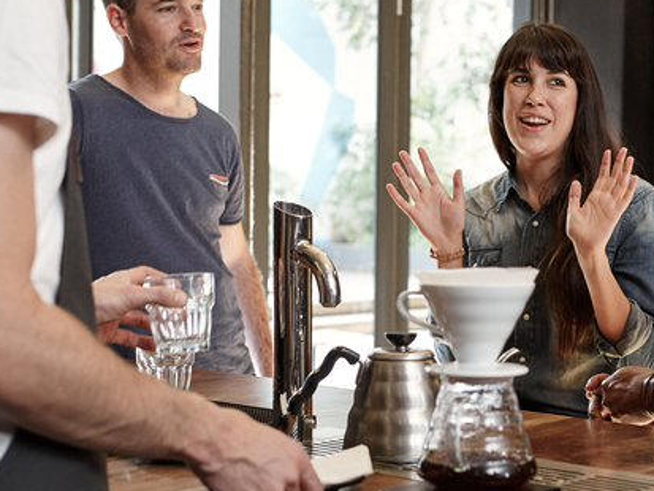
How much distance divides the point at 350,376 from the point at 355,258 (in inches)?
46.9

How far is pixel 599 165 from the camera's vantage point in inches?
104

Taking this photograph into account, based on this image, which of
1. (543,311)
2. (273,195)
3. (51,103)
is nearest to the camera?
(51,103)

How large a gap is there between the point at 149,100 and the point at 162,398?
2.00 m

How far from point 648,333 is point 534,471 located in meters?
1.18

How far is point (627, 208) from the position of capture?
2462 millimetres

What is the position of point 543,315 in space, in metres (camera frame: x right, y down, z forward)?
(0.43, 0.14, 2.50)

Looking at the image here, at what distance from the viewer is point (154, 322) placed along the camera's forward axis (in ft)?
5.91

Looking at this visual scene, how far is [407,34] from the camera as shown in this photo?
5756mm

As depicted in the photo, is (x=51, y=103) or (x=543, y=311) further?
(x=543, y=311)

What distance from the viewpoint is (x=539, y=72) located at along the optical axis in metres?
2.61

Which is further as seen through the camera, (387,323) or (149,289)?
(387,323)

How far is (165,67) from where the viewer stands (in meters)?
3.05

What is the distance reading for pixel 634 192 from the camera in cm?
250

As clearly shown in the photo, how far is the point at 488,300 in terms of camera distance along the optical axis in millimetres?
1275

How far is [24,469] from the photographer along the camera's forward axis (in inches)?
44.5

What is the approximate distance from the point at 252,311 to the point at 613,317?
3.57ft

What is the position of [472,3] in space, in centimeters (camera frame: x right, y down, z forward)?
(72, -119, 626)

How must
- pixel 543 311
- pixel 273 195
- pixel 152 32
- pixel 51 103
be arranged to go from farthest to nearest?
pixel 273 195 > pixel 152 32 > pixel 543 311 > pixel 51 103

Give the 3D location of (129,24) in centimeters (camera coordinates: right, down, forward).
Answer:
(-46, -52, 309)

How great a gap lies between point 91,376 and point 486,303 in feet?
1.35

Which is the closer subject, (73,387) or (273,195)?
(73,387)
